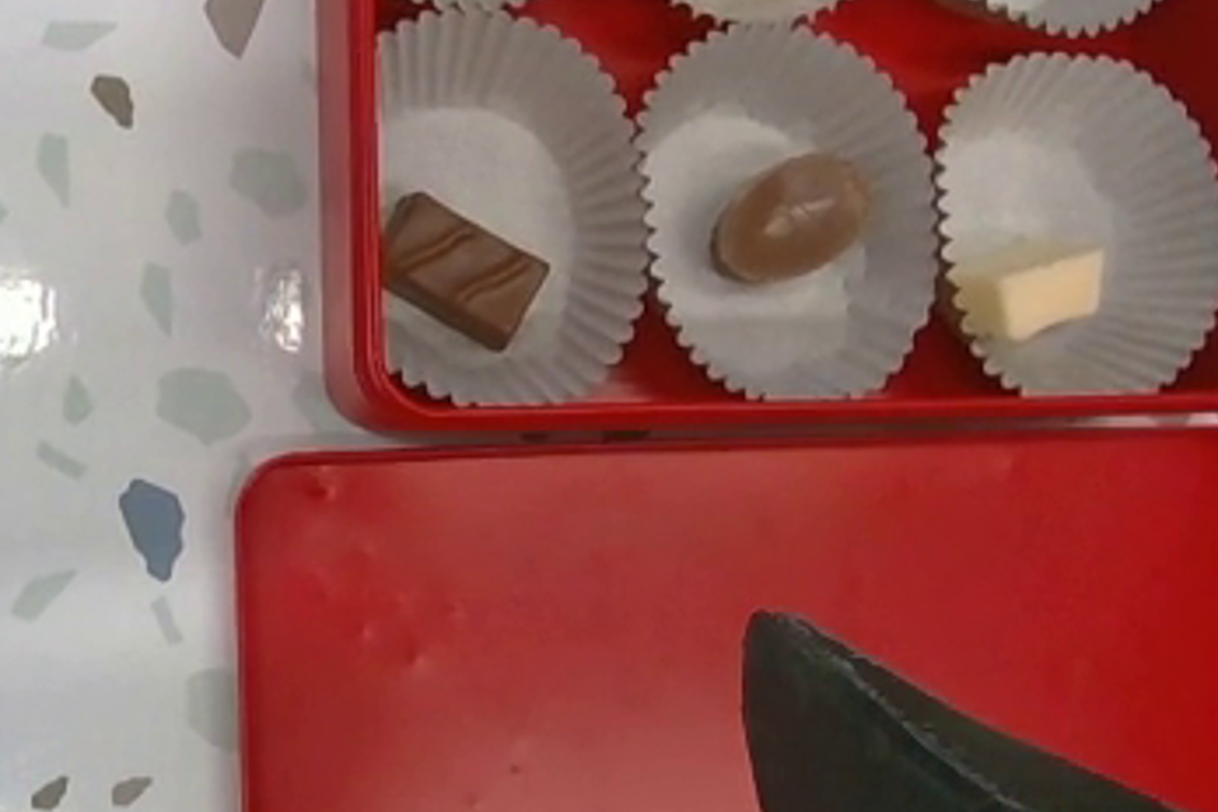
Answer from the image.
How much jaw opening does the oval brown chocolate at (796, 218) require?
0.023 meters.

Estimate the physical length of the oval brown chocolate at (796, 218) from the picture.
0.036 meters.

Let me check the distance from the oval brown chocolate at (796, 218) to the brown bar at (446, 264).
0.076 meters.

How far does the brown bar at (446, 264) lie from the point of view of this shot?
0.283 meters.

